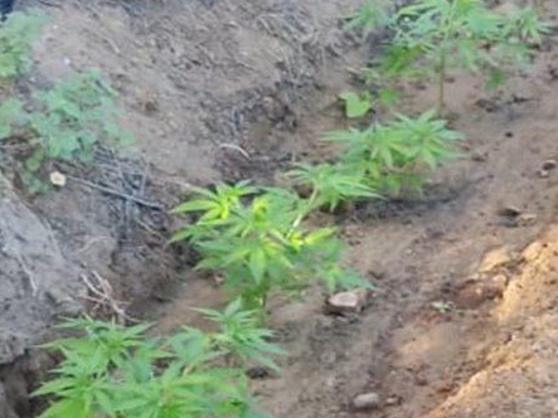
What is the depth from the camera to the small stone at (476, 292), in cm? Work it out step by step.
Edge pixels: (453, 293), (504, 290)
True size parallel to the image plane ≈ 16.4 cm
Apparent size = √((504 - 453)² + (293 - 290)²) = 51 px
Focal length ≈ 1320 px
Distance = focal length · true size / apparent size = 1320 · 16.4 / 51 = 424.5 cm
